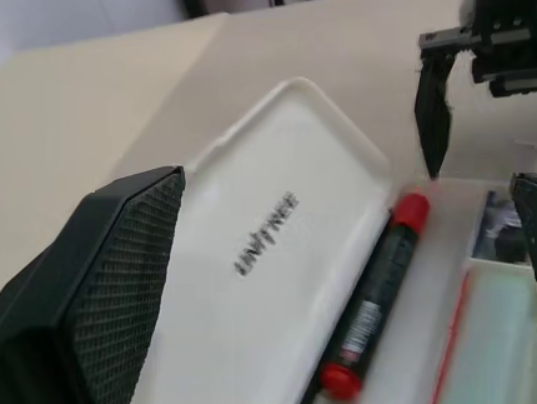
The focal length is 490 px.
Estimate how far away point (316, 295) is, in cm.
23.9
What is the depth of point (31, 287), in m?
0.061
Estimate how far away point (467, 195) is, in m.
0.297
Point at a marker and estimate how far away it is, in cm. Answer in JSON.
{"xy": [344, 374], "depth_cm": 20.8}
